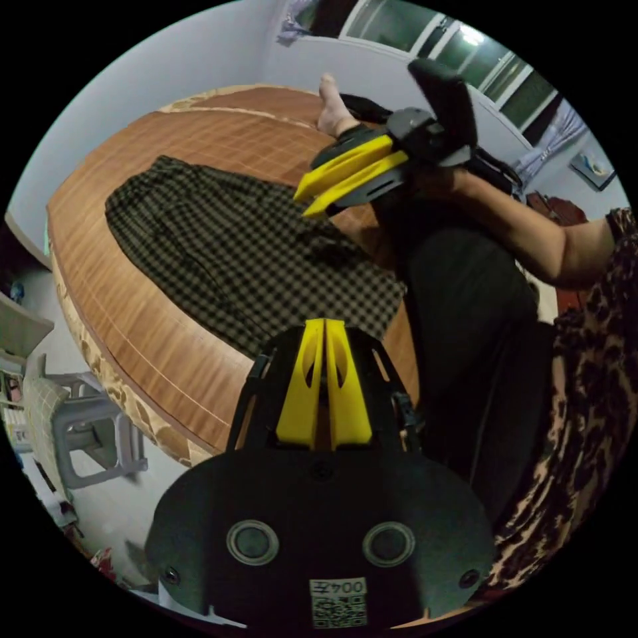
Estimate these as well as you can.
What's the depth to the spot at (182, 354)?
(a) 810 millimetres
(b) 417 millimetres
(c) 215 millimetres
(c)
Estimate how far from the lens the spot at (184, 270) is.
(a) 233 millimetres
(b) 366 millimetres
(a)
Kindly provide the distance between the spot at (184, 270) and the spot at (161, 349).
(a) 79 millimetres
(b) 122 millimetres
(b)
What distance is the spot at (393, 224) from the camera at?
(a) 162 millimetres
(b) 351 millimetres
(b)
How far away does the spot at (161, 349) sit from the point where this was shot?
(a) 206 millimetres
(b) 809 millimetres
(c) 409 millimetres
(a)
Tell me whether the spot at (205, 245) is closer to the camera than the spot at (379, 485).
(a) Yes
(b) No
(b)
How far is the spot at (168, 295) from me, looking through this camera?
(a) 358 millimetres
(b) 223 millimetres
(b)
